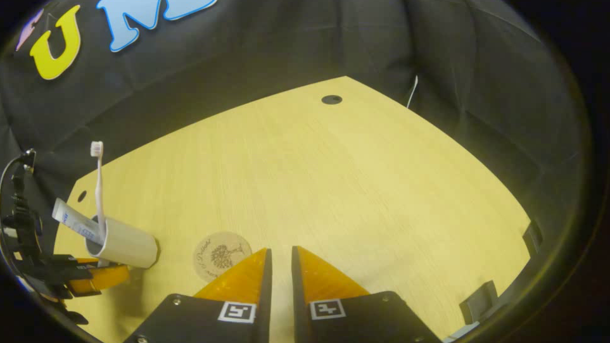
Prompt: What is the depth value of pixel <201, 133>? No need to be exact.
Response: Somewhere near 466 mm.

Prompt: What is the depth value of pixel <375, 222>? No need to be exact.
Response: Somewhere near 250 mm.

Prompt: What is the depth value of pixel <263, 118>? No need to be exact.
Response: Somewhere near 459 mm.

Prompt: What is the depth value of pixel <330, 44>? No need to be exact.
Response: Somewhere near 446 mm.

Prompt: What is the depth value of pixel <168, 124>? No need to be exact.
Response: Somewhere near 489 mm.

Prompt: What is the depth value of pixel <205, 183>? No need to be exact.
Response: Somewhere near 328 mm.

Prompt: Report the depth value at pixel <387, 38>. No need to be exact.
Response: It's 441 mm away.

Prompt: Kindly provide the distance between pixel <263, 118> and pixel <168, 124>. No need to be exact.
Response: My estimate is 290 mm.

